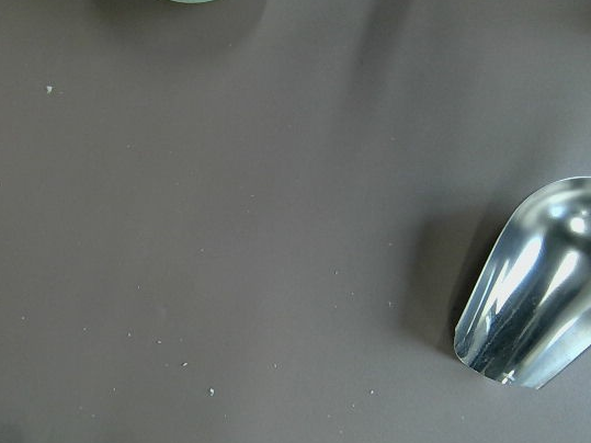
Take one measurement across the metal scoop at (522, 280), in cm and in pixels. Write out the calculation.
Actual span ≈ 12.1 cm
Edge pixels: (522, 203), (522, 385)
Apparent span = 385 − 203 = 182 px
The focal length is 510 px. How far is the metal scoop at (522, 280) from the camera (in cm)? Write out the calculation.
Depth = focal length × actual span ÷ apparent span = 510 × 12.1 ÷ 182 = 33.9 cm
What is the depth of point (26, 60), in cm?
38.5
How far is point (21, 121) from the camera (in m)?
0.382
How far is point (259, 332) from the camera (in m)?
0.364
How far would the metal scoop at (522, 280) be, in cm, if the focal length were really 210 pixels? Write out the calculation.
Depth = focal length × actual span ÷ apparent span = 210 × 12.1 ÷ 182 = 14.0 cm
